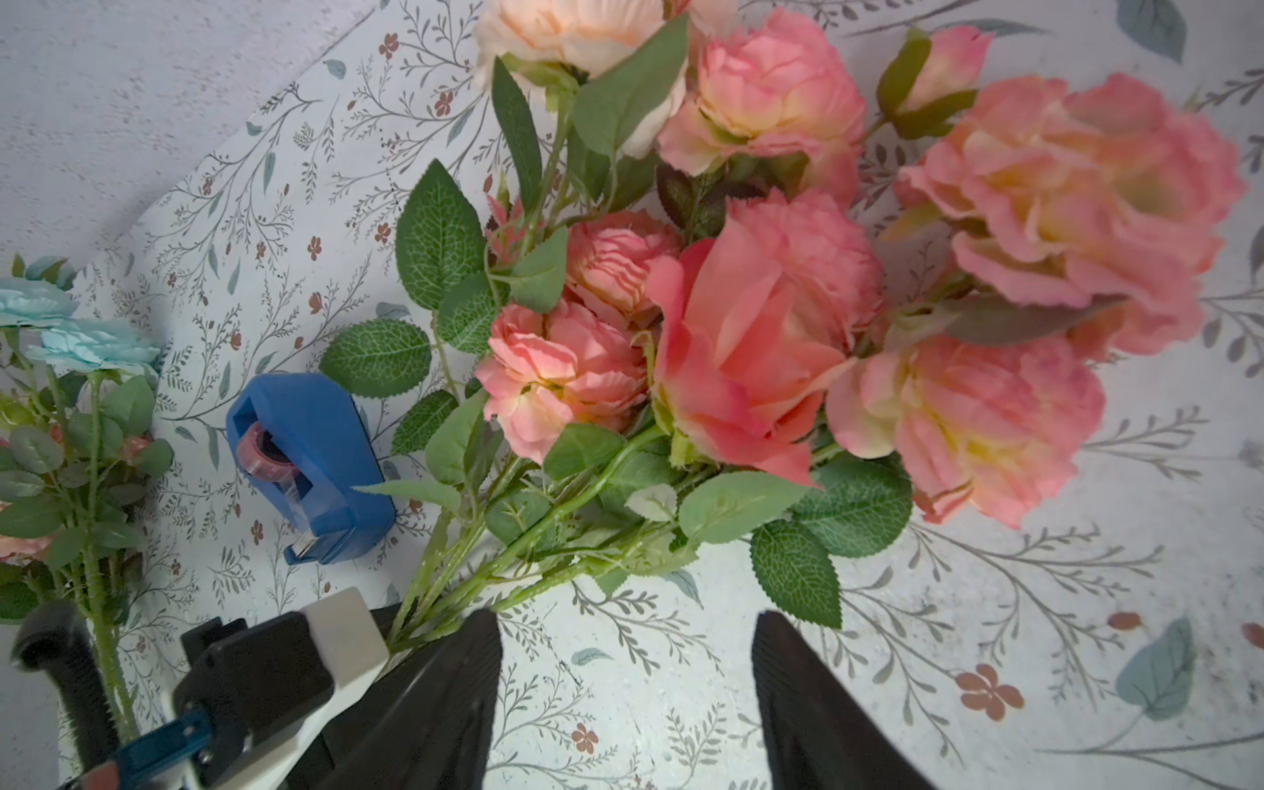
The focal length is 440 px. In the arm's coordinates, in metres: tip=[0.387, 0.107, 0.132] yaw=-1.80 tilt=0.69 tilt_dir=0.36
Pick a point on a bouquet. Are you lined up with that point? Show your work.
Bouquet: at (708, 322)
Going straight down, the gripper lands at: (714, 552)
Offset right in the image: about 0.009 m
Offset up in the image: about 0.072 m
Image right, in the arm's axes = (cos(yaw), sin(yaw)) = (cos(-1.80), sin(-1.80)) = (-0.227, -0.974)
Image up, in the arm's axes = (-sin(yaw), cos(yaw)) = (0.974, -0.227)
Move = offset right * image right + offset up * image up = 0.009 * (-0.227, -0.974) + 0.072 * (0.974, -0.227) = (0.068, -0.025) m
New position = tip + move = (0.387, 0.107) + (0.068, -0.025) = (0.455, 0.082) m
Distance to move = sqrt(0.068^2 + (-0.025)^2) = 0.072 m
Lined up (within 0.02 m)? 0.072 >= 0.02, so no
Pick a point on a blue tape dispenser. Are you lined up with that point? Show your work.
Blue tape dispenser: at (296, 432)
Going straight down, the gripper lands at: (714, 552)
Offset right in the image: about -0.255 m
Offset up in the image: about 0.040 m
Image right, in the arm's axes = (cos(yaw), sin(yaw)) = (cos(-1.80), sin(-1.80)) = (-0.227, -0.974)
Image up, in the arm's axes = (-sin(yaw), cos(yaw)) = (0.974, -0.227)
Move = offset right * image right + offset up * image up = -0.255 * (-0.227, -0.974) + 0.040 * (0.974, -0.227) = (0.097, 0.239) m
New position = tip + move = (0.387, 0.107) + (0.097, 0.239) = (0.484, 0.346) m
Distance to move = sqrt(0.097^2 + 0.239^2) = 0.258 m
Lined up (within 0.02 m)? 0.258 >= 0.02, so no
